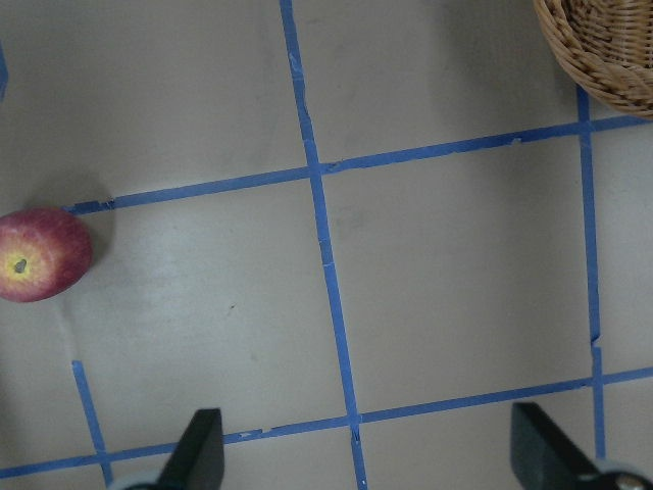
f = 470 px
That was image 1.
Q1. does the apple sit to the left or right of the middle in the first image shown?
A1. Left.

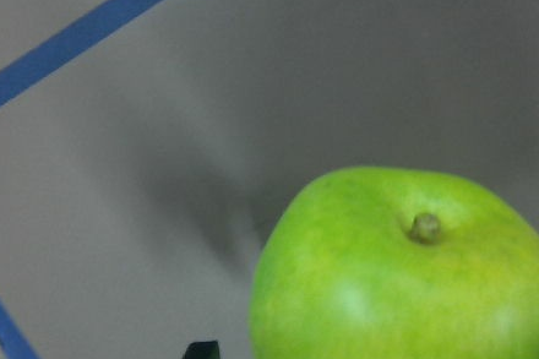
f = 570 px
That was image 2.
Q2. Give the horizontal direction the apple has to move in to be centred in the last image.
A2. Left.

